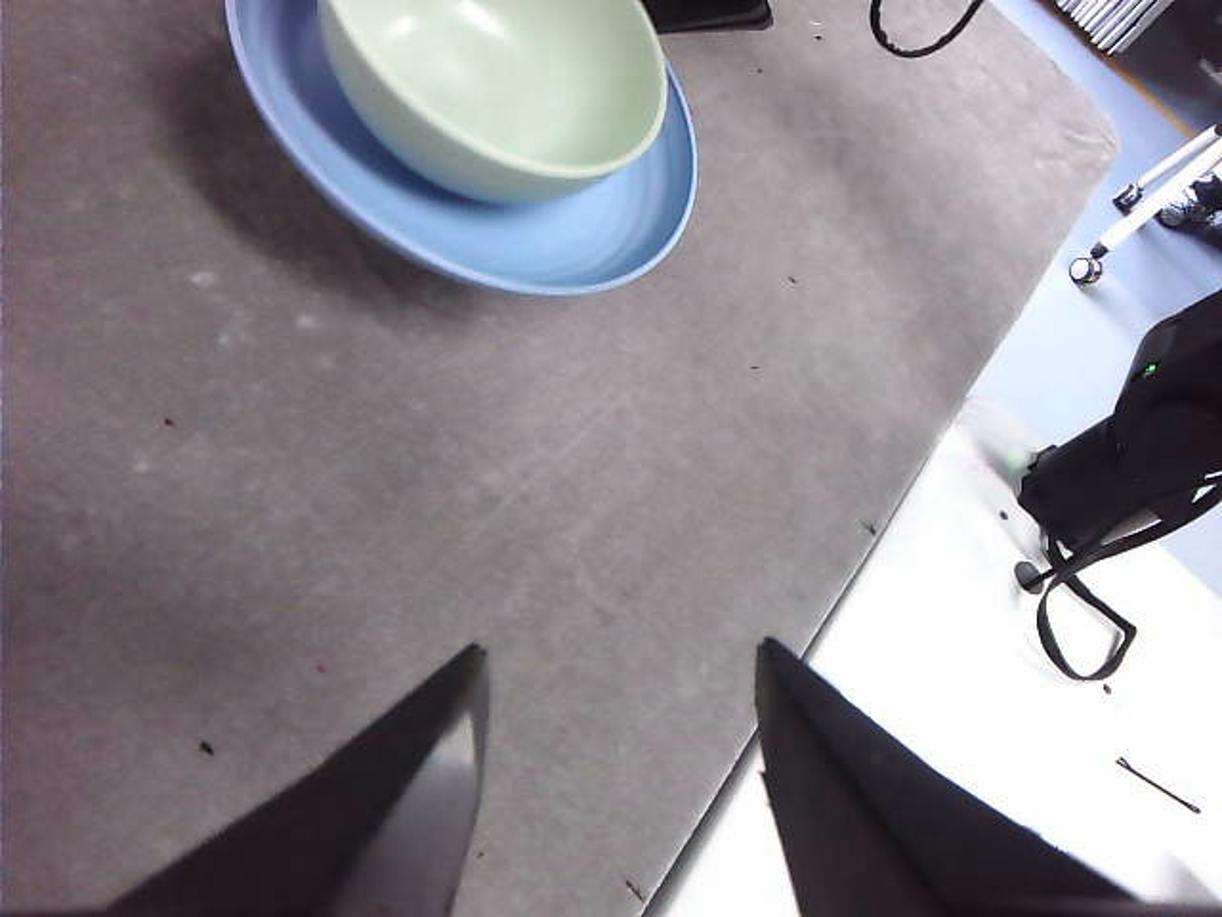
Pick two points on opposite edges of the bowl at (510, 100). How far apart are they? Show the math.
Real size ≈ 13.9 cm
Edge pixels: (350, 101), (665, 101)
Apparent size = 665 - 350 = 315 px
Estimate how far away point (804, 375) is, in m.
0.490
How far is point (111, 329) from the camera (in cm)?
33.5
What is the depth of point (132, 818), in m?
0.269
